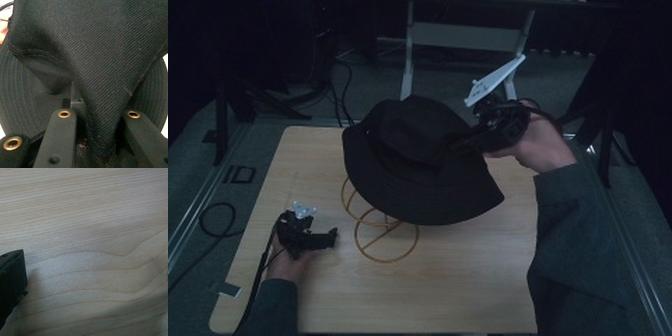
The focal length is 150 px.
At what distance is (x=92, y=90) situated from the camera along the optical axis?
0.07 metres

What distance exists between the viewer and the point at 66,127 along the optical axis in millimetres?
66

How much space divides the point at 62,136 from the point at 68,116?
1.5 centimetres

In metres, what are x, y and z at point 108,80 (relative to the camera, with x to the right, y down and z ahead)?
(0.011, -0.001, 0.069)

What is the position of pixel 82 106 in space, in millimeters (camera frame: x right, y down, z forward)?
(-1, 12, 83)

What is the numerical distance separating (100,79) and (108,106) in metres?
0.01

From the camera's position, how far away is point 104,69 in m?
0.07

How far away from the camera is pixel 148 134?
0.210ft

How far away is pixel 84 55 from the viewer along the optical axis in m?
0.07

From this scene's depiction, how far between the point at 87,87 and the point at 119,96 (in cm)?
1.5

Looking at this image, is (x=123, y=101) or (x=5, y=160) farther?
(x=123, y=101)

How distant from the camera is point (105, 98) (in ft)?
0.23

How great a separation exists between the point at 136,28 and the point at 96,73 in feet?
0.09

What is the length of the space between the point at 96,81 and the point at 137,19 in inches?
1.30

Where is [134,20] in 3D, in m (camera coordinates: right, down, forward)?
(0.022, -0.028, 0.069)

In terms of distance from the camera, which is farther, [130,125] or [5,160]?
[130,125]

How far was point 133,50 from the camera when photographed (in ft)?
0.23

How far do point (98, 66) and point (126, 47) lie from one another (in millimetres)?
15

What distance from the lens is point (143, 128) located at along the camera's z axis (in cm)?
6.8

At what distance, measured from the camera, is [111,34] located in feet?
0.23
